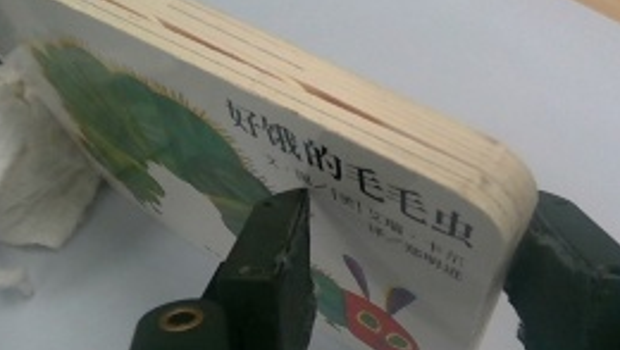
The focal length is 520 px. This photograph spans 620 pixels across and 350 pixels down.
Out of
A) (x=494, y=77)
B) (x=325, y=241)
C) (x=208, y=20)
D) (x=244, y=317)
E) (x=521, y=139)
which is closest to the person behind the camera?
(x=244, y=317)

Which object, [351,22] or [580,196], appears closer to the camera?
[580,196]

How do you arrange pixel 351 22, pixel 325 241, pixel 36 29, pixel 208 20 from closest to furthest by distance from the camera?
pixel 208 20
pixel 325 241
pixel 36 29
pixel 351 22

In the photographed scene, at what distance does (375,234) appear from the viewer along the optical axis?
0.094 m

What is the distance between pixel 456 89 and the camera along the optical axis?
0.278m

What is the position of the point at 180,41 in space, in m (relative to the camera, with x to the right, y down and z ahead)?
(-0.023, -0.024, 0.096)

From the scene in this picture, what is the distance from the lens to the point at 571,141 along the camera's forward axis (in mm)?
245

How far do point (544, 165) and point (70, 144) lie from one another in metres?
0.213

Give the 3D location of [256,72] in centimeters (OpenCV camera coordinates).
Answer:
(-0.9, -1.7, 8.9)

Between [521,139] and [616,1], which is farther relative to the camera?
[616,1]

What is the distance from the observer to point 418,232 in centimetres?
8.4

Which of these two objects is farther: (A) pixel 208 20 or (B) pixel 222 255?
(B) pixel 222 255

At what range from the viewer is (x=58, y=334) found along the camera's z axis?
0.663 ft

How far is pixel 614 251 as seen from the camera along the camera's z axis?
0.238 feet

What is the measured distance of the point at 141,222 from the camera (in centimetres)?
23.4

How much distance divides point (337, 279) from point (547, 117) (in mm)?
173

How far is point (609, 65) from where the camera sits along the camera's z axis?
0.927ft

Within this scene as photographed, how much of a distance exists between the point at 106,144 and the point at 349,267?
0.116 metres

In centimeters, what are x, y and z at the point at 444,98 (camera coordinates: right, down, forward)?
(7.2, -4.1, 27.3)

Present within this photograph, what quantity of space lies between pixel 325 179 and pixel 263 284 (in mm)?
27

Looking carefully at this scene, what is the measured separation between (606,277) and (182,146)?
0.106 meters

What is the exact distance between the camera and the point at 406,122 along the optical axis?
0.079 metres

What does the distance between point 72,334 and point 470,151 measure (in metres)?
0.181
